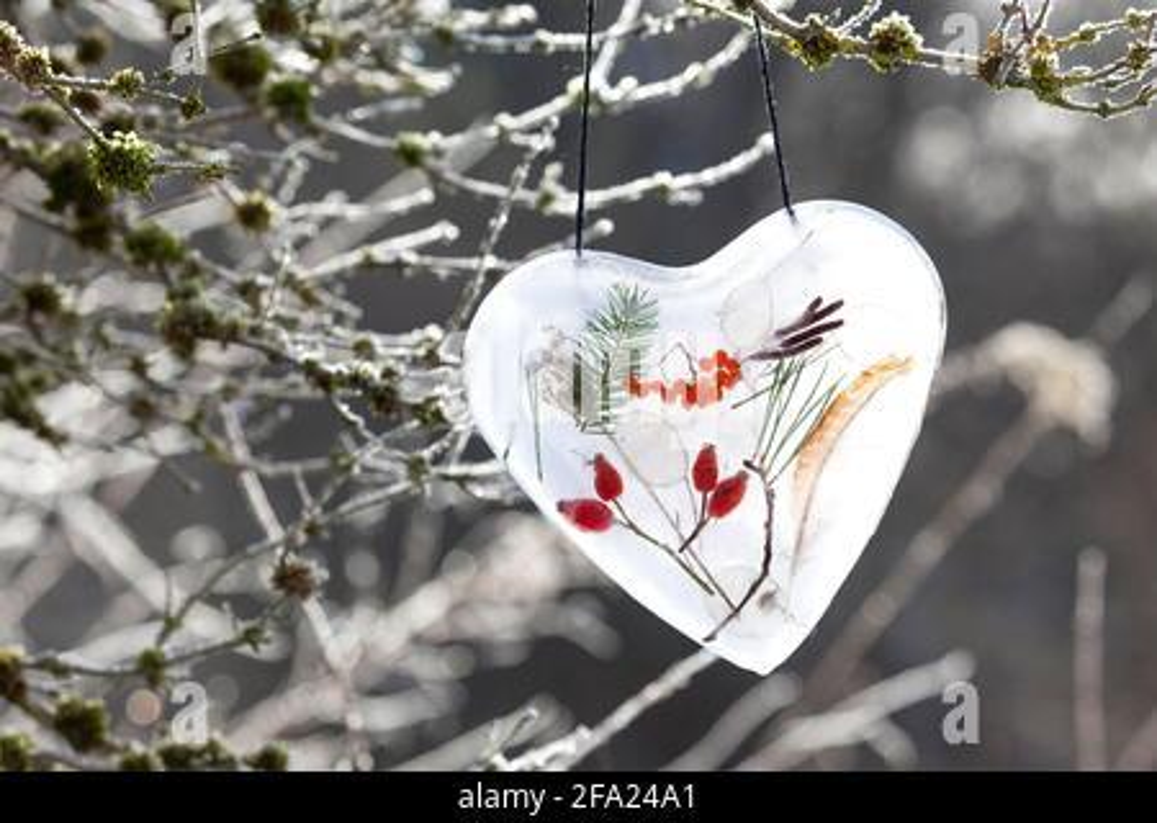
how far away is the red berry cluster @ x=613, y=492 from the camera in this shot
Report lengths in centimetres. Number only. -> 90.3
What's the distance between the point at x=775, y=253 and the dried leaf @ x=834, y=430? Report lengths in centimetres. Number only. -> 6.8
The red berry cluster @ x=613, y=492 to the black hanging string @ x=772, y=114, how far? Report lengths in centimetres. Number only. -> 14.6
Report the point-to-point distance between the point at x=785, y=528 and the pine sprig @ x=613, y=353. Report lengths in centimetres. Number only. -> 9.0
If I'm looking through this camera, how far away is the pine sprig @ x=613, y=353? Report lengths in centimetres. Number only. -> 89.0
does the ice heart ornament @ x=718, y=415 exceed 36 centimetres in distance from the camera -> Yes
